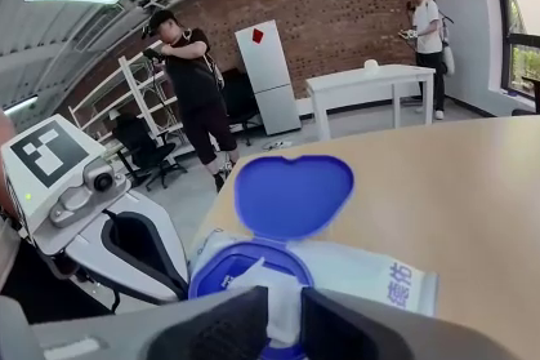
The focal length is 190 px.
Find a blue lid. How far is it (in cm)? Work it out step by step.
Position in the image: (285, 200)
Edges: (235, 199), (348, 196)
Span in the image = sqrt((348 - 235)^2 + (199 - 196)^2) = 113 px
Physical span ≈ 9.7 cm
Depth = focal length * physical span / span in the image = 190 * 9.7 / 113 = 16.3 cm
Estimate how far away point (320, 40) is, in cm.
253.4
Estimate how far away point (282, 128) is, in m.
2.820
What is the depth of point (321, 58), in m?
2.702
